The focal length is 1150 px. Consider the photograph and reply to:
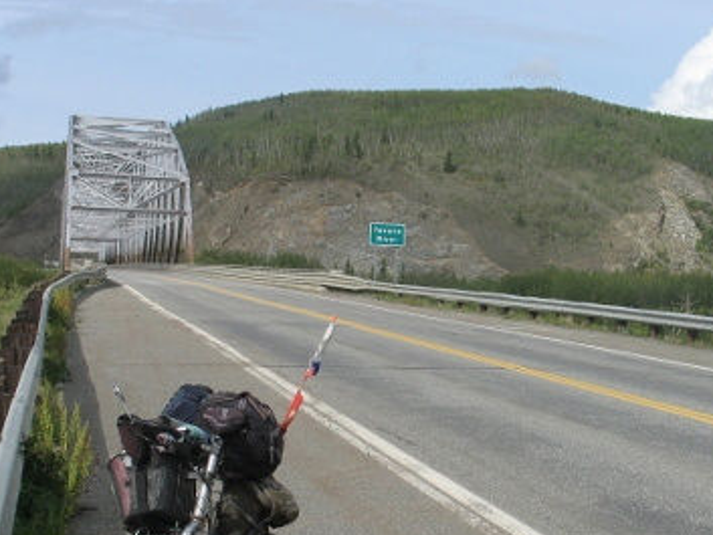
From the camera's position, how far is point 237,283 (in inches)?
1882

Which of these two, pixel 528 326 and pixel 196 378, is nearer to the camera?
pixel 196 378

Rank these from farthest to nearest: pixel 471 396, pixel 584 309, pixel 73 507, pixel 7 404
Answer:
1. pixel 584 309
2. pixel 471 396
3. pixel 73 507
4. pixel 7 404

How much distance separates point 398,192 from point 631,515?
6405 cm

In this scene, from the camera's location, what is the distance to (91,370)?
14310 mm

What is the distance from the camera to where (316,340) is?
1917cm

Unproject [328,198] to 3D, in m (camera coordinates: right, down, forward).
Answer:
(-1.74, -4.29, 72.52)

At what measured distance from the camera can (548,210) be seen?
71350 millimetres

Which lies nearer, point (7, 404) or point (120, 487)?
point (120, 487)

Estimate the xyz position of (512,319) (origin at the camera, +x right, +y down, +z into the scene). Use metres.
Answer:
(3.77, 1.27, 27.66)

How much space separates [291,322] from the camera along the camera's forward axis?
23411mm

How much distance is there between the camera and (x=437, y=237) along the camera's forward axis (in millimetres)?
64855

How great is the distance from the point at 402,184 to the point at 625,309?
164 feet

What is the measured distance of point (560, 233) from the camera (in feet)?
224

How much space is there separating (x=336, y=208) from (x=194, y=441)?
6694 cm

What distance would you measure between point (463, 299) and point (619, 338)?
8.68 meters

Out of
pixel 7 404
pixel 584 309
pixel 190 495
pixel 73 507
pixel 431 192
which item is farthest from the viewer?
pixel 431 192

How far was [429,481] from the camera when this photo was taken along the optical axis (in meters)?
7.92

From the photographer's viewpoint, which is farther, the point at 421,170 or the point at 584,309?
the point at 421,170

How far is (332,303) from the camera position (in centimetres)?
3179

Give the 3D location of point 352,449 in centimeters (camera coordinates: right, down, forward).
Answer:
(-3, 147, 923)

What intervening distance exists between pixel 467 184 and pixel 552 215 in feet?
23.8

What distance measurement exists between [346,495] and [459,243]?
5701 cm
